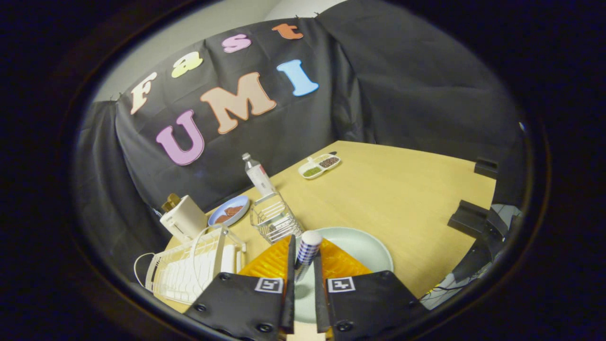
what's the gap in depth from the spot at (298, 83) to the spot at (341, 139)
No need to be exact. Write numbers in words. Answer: two hundred seven millimetres
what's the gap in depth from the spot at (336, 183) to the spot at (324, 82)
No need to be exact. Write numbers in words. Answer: three hundred thirty-nine millimetres
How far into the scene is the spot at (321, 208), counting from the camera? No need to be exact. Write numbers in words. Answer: three hundred eighty-nine millimetres
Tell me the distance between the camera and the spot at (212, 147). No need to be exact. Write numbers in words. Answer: seven hundred thirty millimetres
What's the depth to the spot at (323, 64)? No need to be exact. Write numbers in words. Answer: seven hundred forty-five millimetres
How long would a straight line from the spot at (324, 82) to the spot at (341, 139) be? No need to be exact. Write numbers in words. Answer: four hundred fifty-two millimetres
